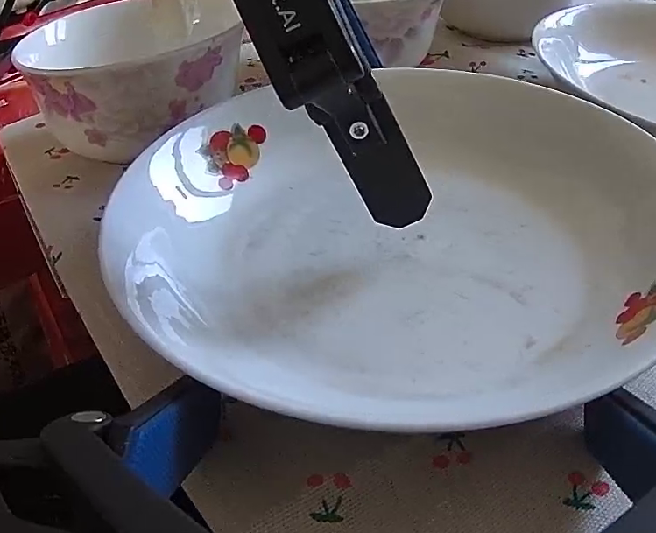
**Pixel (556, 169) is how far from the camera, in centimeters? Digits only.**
19.5

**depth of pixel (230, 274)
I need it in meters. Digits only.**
0.177

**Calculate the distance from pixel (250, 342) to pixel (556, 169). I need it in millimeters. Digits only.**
109

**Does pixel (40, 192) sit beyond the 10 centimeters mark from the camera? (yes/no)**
yes

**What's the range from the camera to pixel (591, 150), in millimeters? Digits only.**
188

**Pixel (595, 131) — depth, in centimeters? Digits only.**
18.9

